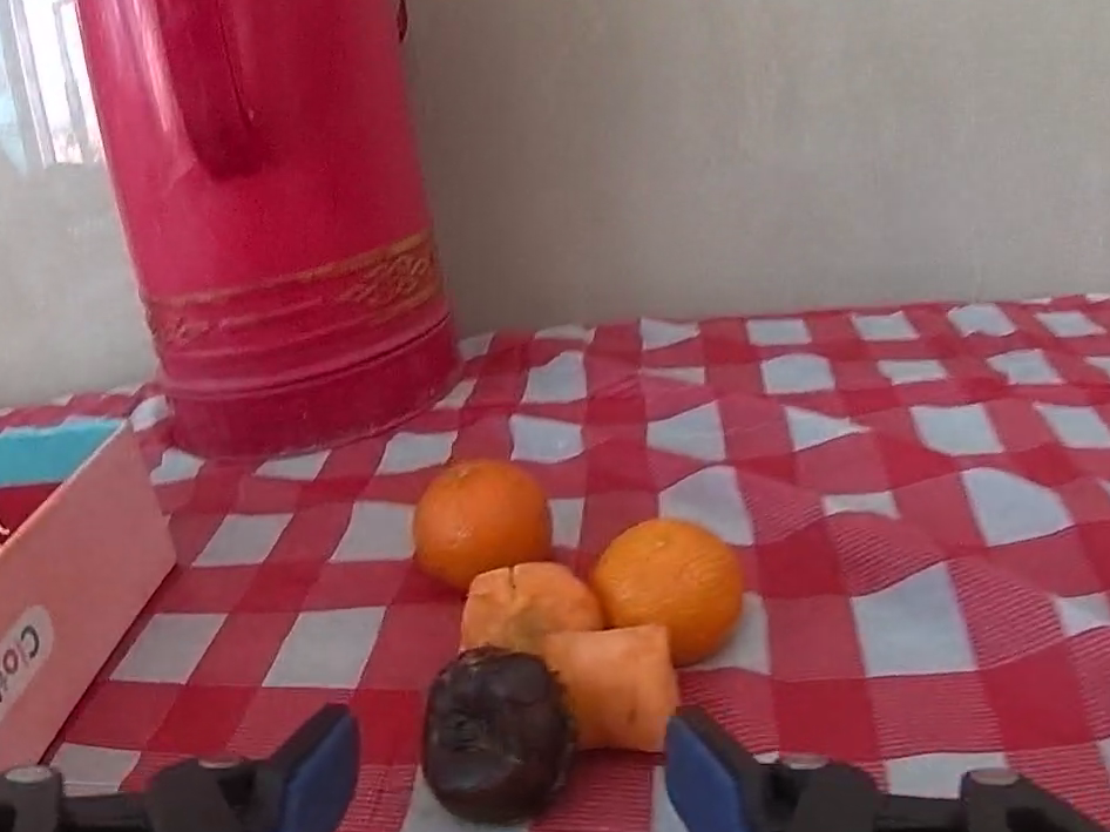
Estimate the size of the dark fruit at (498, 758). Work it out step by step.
Real span ≈ 3.8 cm
Endpoints: (498, 648), (498, 823)
Span in the image = 823 − 648 = 175 px
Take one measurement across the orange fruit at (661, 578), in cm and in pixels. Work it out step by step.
Real span ≈ 3.8 cm
Endpoints: (608, 547), (736, 623)
Span in the image = √((736 − 608)² + (623 − 547)²) = 149 px
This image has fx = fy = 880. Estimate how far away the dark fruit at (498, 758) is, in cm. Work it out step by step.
Depth = focal length × real span ÷ span in the image = 880 × 3.8 ÷ 175 = 19.1 cm
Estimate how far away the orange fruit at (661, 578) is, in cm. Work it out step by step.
Depth = focal length × real span ÷ span in the image = 880 × 3.8 ÷ 149 = 22.4 cm
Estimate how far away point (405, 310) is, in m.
0.38
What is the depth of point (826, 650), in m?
0.22
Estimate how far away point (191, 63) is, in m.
0.27
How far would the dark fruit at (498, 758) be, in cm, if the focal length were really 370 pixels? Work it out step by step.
Depth = focal length × real span ÷ span in the image = 370 × 3.8 ÷ 175 = 8.0 cm
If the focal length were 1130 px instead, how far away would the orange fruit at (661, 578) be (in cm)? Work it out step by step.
Depth = focal length × real span ÷ span in the image = 1130 × 3.8 ÷ 149 = 28.8 cm
